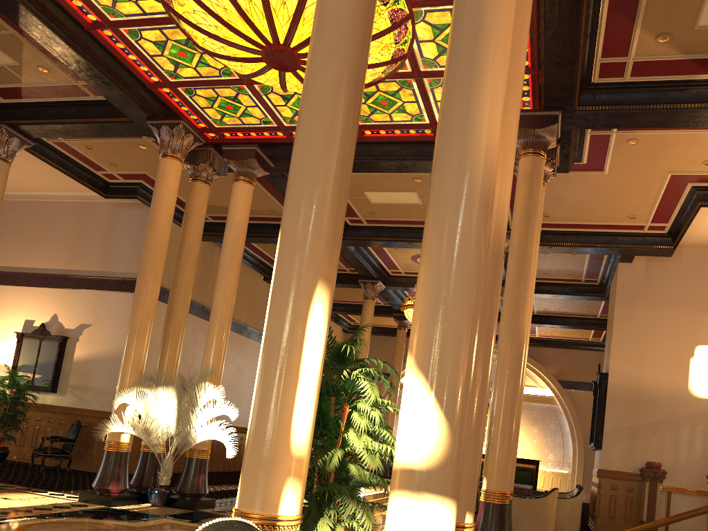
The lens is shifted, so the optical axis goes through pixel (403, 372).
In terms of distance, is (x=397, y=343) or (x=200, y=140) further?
(x=397, y=343)

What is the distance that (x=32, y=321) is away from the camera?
13956 millimetres

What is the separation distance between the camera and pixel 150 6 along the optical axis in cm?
722

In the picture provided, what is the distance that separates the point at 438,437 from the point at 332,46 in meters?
2.25

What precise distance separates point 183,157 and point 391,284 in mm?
8722

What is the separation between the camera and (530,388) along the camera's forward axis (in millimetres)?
24338

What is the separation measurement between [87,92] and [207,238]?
587 cm

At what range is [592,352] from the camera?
24072 millimetres

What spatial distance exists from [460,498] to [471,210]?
5.59ft

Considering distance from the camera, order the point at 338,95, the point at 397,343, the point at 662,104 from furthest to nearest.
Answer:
the point at 397,343, the point at 662,104, the point at 338,95

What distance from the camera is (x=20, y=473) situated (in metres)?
11.2

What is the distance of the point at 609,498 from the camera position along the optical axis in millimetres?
12664

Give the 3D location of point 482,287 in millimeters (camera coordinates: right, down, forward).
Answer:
(410, -435, 3091)

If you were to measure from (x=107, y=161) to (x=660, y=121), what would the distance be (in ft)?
33.1

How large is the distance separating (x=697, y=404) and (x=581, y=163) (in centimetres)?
596

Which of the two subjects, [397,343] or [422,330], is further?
[397,343]

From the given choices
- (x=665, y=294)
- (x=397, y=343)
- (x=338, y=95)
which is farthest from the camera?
(x=397, y=343)

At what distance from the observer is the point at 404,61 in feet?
24.6

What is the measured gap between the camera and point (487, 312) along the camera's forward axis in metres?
3.81

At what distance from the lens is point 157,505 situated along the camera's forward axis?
9.04 metres

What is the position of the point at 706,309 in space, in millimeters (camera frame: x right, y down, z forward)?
(6482, -1344, 12786)

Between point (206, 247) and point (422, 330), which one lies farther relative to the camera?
point (206, 247)

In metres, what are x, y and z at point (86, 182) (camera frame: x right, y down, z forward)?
(-6.61, -3.96, 12.50)
